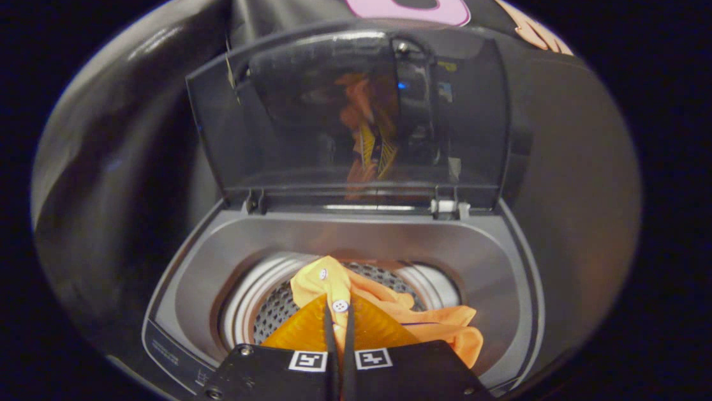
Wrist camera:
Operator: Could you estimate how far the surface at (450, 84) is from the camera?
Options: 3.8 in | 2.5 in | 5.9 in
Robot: 5.9 in
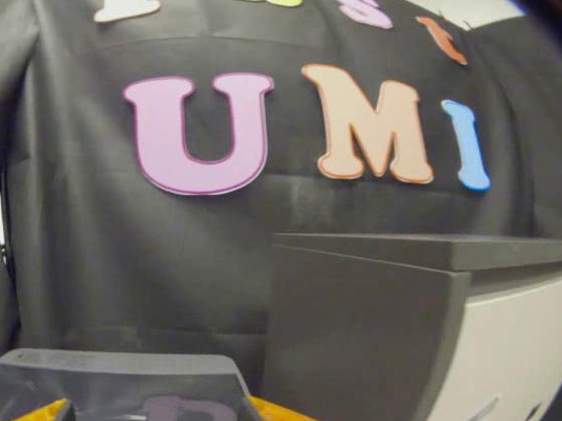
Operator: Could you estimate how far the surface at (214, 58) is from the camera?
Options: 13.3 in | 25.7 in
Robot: 25.7 in
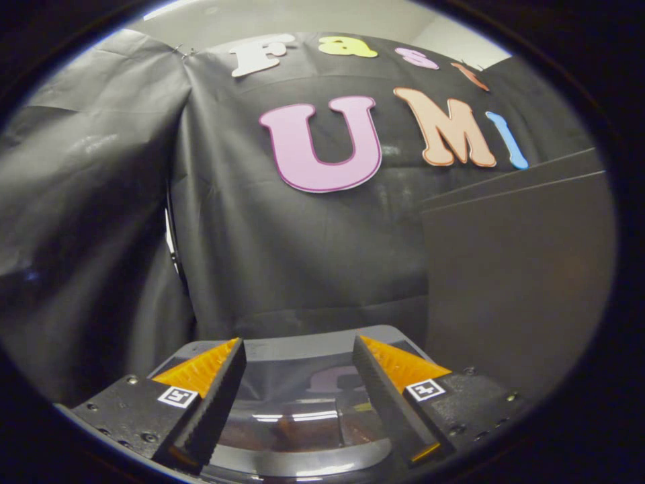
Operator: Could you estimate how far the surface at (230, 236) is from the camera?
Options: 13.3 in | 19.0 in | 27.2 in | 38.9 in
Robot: 19.0 in
